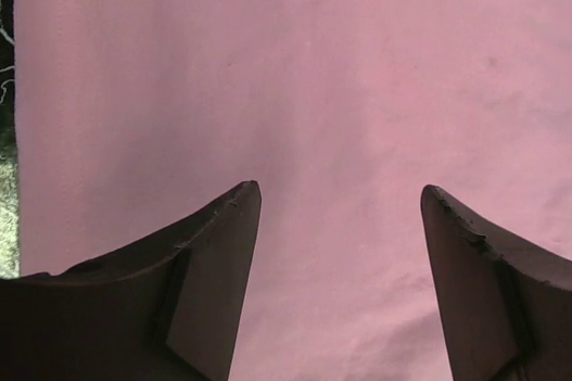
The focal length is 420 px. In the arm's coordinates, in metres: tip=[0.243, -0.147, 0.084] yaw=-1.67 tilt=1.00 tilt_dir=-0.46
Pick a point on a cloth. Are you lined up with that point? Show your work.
Cloth: at (347, 45)
Where the gripper would land if lowered straight down: (270, 186)
Gap right in the picture ≈ 0.043 m
Gap up in the picture ≈ 0.078 m
Picture right, in the arm's axes = (cos(yaw), sin(yaw)) = (cos(-1.67), sin(-1.67)) = (-0.099, -0.995)
Picture up, in the arm's axes = (-sin(yaw), cos(yaw)) = (0.995, -0.099)
Move = gap right · picture right + gap up · picture up = 0.043 · (-0.099, -0.995) + 0.078 · (0.995, -0.099) = (0.073, -0.051) m
Goal = tip + move = (0.243, -0.147) + (0.073, -0.051) = (0.316, -0.198) m
Distance to move = √(0.073² + (-0.051)²) = 0.089 m
Lined up (within 0.02 m)? 0.089 ≥ 0.02, so no
